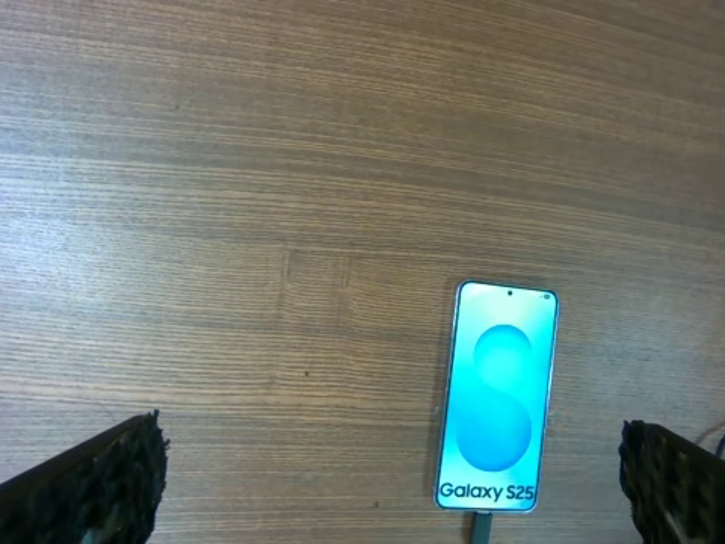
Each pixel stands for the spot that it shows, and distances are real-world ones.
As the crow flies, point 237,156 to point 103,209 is 8.1 cm.
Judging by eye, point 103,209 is 29.1 cm from the camera.
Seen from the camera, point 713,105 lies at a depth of 34.5 cm.
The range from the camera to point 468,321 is 30.9 cm.
